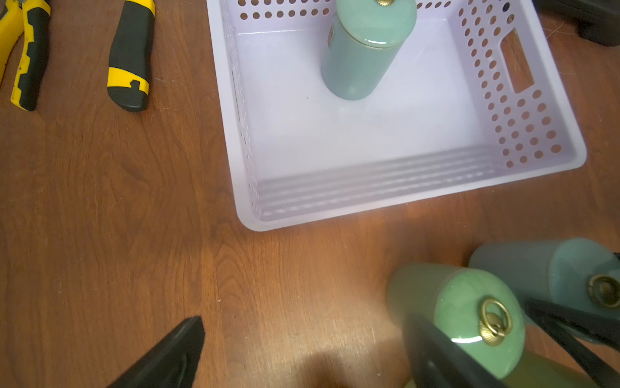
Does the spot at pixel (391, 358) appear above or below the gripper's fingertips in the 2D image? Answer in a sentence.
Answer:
In the 2D image, the spot at pixel (391, 358) is below the gripper's fingertips.
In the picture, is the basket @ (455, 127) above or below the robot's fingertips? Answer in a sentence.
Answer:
The basket @ (455, 127) appears above the robot's fingertips in the picture.
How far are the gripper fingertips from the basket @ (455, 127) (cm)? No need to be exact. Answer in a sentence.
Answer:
The separation between the fingertips and the basket @ (455, 127) measures 32 cm.
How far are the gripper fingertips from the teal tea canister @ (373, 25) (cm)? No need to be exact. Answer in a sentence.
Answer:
The separation between the fingertips and the teal tea canister @ (373, 25) measures 23 cm.
